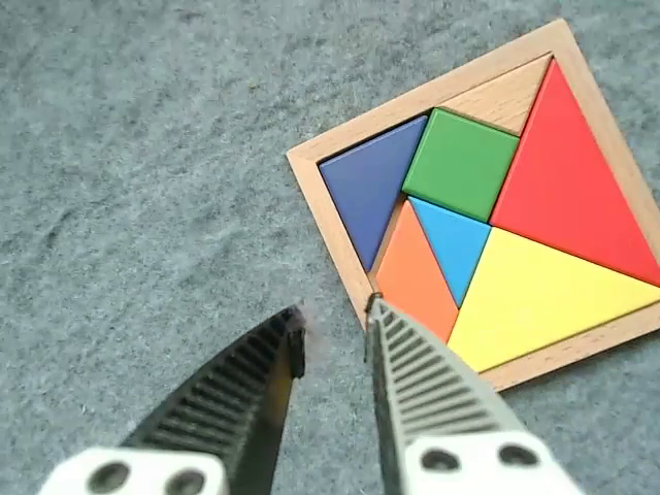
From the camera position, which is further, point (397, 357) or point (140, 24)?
point (140, 24)

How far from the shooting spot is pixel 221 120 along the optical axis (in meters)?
0.205

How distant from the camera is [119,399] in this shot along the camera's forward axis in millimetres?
208

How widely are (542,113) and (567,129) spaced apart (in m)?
0.011

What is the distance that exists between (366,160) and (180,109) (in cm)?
8.7

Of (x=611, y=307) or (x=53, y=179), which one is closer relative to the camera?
(x=611, y=307)

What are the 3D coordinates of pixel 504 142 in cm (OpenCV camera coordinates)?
(6.8, -4.1, 18.0)

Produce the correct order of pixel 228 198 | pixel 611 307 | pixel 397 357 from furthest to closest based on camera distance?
pixel 228 198 → pixel 611 307 → pixel 397 357

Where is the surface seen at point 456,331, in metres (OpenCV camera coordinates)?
(0.049, 0.032, 0.181)

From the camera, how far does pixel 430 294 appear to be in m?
0.183

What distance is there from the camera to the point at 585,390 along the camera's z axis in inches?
7.22

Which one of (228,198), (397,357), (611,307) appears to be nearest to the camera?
(397,357)

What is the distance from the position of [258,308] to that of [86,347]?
0.081 metres

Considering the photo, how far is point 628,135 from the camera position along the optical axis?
18.4 centimetres

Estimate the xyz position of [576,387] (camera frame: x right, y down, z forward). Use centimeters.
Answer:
(9.7, 5.5, 18.4)

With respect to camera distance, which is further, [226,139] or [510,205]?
[226,139]

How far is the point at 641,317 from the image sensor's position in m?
0.173

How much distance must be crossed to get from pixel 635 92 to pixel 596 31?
0.029 meters

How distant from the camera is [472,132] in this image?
182 mm

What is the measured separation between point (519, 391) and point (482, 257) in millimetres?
56

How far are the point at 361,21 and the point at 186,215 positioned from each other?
0.113 m

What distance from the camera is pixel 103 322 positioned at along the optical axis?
0.210 m

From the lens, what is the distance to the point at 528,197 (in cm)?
17.9
